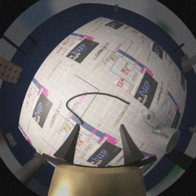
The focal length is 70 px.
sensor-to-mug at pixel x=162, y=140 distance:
129 mm.
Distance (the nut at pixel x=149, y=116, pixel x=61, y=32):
1990 mm.
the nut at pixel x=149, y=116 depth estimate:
195 mm.
